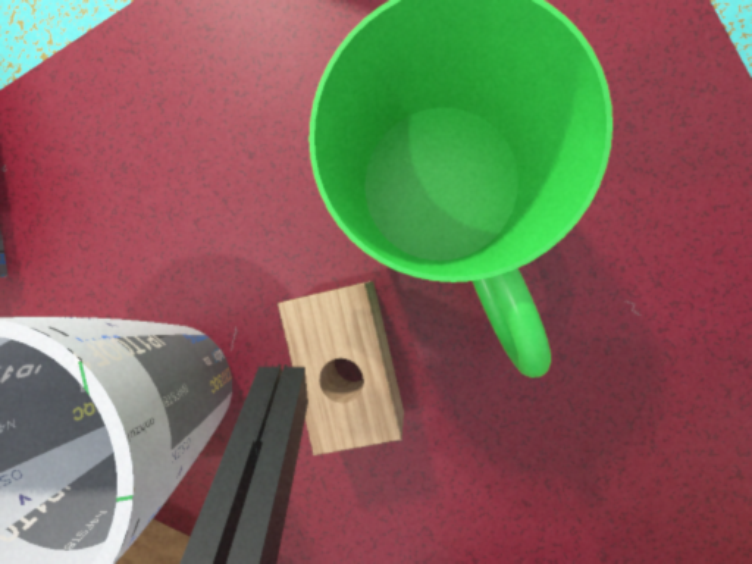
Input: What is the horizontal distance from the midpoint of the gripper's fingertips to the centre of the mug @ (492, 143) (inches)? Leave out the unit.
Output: 3.4
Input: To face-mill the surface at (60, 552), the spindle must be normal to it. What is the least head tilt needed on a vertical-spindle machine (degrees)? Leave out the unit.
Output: 83
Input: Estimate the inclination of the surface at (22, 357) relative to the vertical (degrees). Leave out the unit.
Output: 9
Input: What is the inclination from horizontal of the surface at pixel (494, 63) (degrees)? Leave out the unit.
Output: 85
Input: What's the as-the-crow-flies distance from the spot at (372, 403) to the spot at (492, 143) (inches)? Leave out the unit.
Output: 5.0
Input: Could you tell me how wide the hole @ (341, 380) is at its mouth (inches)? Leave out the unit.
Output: 0.7
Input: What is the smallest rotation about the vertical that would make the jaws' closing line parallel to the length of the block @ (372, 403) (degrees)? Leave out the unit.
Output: 76
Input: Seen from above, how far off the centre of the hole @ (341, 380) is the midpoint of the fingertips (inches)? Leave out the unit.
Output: 0.6
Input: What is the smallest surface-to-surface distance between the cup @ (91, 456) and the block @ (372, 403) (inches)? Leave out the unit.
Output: 1.5
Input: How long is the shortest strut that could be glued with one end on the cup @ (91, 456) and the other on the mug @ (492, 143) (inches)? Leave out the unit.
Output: 3.1
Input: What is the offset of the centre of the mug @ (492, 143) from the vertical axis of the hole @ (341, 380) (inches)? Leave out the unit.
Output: 3.7
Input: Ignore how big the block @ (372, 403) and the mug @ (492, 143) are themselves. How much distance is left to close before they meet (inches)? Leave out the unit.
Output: 0.6
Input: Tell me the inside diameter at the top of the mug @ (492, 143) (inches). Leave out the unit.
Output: 3.2
